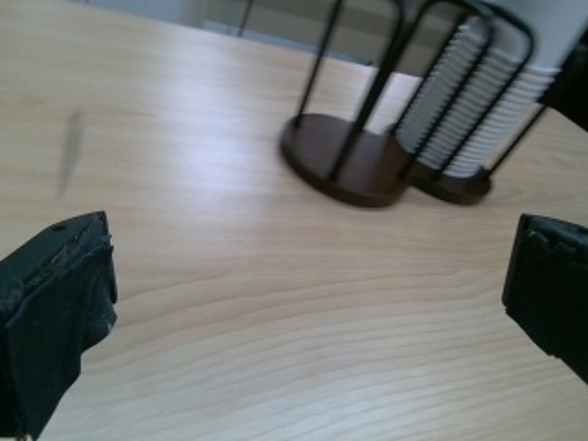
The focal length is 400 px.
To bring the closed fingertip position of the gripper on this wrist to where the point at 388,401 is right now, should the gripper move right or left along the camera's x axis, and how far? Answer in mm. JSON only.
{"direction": "right", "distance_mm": 40}

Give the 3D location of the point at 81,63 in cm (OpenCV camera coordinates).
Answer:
(-16.6, -12.3, 30.1)

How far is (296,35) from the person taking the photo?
1.582 metres

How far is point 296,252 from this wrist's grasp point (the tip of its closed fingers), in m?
0.121

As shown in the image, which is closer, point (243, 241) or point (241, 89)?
point (243, 241)

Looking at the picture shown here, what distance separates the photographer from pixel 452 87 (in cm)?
31.2

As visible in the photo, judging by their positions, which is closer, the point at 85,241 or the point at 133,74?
the point at 85,241

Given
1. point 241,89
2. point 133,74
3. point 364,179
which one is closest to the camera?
point 364,179

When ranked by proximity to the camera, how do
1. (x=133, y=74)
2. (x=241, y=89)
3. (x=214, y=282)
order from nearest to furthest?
(x=214, y=282), (x=133, y=74), (x=241, y=89)

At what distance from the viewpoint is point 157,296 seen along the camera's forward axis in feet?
0.586

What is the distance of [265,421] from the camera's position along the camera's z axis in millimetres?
156

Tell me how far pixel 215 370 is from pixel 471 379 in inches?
5.19

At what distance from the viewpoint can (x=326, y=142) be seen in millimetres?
315

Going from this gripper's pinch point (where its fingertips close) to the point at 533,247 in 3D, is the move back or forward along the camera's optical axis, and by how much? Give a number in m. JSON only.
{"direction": "back", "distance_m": 0.027}

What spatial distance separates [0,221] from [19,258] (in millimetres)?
146

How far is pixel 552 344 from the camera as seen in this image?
0.084m

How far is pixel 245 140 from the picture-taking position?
11.82 inches

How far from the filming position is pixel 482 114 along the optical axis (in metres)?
0.294

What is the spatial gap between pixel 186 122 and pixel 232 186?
0.243 ft

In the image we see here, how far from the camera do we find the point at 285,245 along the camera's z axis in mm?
233

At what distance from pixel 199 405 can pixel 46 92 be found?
23.2cm

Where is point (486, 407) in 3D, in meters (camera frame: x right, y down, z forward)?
(0.093, 0.091, 0.199)

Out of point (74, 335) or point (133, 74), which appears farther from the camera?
point (133, 74)

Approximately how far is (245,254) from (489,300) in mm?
161

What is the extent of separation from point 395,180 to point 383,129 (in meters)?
0.110

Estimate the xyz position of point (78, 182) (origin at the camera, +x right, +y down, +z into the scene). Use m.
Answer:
(-0.119, -0.021, 0.211)

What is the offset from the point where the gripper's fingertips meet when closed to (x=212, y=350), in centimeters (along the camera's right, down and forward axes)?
(-3.8, 5.4, 5.8)
